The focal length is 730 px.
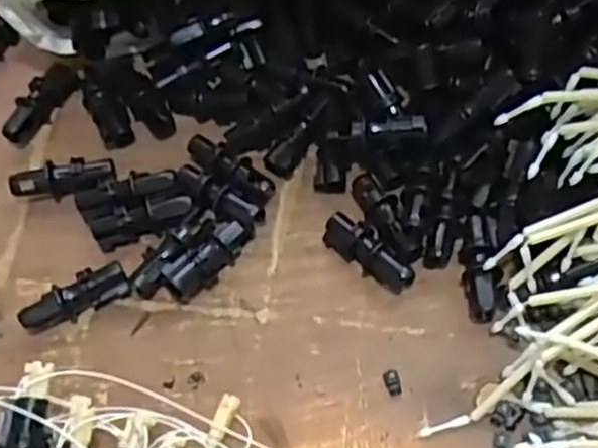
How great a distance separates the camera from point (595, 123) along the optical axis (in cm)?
43.5

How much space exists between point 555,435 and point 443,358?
78 mm

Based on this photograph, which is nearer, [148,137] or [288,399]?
[288,399]

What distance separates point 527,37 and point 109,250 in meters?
0.306

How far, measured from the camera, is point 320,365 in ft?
1.464

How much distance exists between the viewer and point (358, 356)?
44.5 cm

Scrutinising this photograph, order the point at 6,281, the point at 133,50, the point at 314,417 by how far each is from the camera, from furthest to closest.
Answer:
the point at 133,50
the point at 6,281
the point at 314,417

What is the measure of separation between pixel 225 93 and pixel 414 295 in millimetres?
197

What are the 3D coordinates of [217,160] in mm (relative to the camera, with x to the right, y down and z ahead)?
(-54, -42, 499)

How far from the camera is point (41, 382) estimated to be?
391 millimetres

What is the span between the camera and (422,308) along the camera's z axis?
0.456 metres

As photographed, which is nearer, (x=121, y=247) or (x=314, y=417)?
(x=314, y=417)

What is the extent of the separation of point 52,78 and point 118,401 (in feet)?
0.807

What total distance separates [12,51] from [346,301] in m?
0.335

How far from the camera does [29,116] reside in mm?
542

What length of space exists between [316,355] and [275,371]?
2.7 cm

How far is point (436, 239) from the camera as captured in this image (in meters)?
0.457

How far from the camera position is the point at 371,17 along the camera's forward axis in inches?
20.27

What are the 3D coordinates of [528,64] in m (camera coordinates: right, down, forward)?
(0.148, -0.103, 0.466)

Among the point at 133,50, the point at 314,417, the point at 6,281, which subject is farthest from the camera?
the point at 133,50

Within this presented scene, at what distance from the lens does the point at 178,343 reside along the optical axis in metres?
0.464

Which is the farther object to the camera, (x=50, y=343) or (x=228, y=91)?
(x=228, y=91)

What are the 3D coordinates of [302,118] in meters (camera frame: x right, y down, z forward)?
(0.003, -0.072, 0.508)
